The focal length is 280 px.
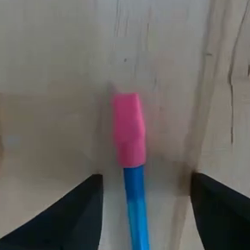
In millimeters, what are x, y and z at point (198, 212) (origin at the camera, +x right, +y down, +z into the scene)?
(26, 31, 98)

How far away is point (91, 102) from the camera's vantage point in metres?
0.10

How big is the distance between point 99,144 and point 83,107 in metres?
0.01

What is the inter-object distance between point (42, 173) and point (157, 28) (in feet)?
0.22

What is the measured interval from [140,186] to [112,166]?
13mm

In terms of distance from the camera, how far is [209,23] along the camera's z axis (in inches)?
3.65

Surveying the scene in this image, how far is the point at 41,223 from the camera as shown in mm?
65

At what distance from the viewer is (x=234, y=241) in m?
0.07

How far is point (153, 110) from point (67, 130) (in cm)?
3.2

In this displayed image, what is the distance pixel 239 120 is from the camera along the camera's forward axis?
0.332ft

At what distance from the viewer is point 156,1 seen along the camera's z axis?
9.1 cm

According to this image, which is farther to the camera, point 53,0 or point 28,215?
point 28,215

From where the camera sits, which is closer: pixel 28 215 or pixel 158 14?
pixel 158 14

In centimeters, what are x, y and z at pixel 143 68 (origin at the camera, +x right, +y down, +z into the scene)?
(0.6, -1.9, 9.7)

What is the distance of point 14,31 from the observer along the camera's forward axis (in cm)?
9.4

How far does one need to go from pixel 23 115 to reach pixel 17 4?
37 mm

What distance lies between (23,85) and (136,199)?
0.190 feet

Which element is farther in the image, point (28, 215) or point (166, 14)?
point (28, 215)

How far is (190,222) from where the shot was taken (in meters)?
0.11

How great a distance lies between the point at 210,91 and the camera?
0.323ft

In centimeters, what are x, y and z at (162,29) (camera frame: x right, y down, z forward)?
(1.2, -3.1, 9.3)
